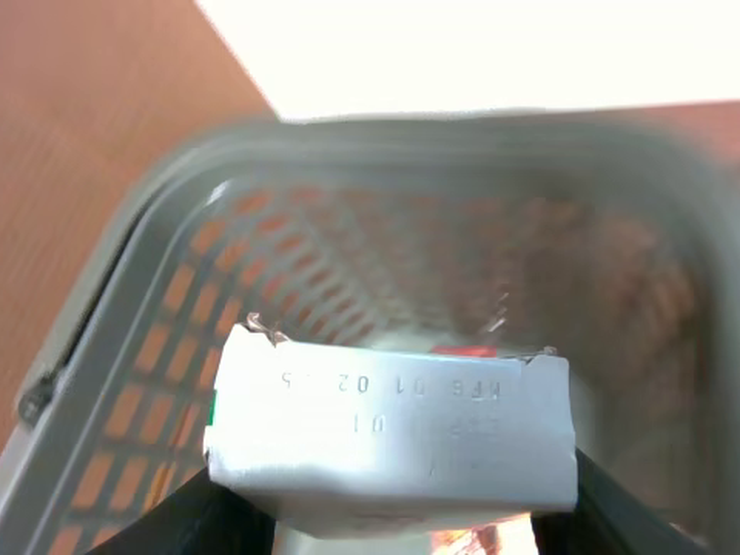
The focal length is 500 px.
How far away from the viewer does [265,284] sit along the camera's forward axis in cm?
35.6

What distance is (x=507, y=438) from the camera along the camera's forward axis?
6.7 centimetres

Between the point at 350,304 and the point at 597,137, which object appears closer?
the point at 597,137

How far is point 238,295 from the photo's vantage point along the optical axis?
342 millimetres

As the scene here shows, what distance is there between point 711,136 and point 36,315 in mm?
604

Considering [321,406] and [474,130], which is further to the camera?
[474,130]

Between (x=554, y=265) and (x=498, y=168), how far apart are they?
86 mm

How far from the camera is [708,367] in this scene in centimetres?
16.3

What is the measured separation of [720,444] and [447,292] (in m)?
0.222

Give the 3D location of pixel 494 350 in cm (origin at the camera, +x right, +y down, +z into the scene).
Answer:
(10.6, 6.2, 42.0)

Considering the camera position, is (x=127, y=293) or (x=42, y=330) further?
(x=42, y=330)

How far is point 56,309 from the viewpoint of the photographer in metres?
0.392

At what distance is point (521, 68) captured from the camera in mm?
510

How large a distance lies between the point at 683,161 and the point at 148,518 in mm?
197

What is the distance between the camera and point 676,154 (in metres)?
0.179

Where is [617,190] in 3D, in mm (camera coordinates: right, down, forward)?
(101, -36, 198)

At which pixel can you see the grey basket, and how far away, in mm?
(136, 264), 278 mm

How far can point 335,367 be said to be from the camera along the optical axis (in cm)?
7.1
